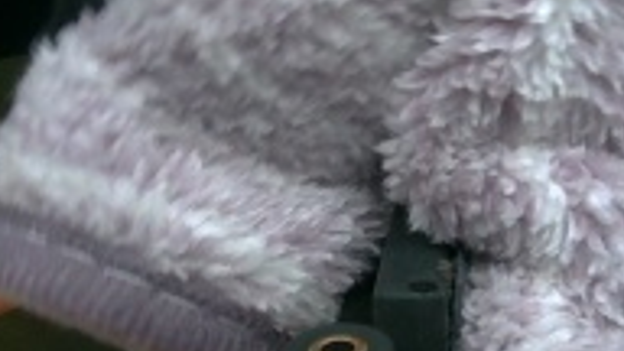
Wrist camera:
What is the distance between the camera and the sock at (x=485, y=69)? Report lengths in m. It's about 0.081 m away.
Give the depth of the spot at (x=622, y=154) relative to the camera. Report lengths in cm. Its depth is about 8.1 cm.
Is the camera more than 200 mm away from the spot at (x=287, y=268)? No
